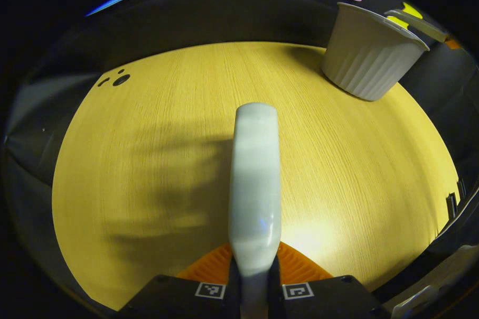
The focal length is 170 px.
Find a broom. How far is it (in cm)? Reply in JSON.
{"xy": [255, 183], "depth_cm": 10.6}
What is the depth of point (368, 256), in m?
0.166
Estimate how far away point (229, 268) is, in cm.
9.1
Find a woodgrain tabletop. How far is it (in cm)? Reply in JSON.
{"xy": [347, 172], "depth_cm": 20.9}
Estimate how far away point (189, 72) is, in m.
0.264
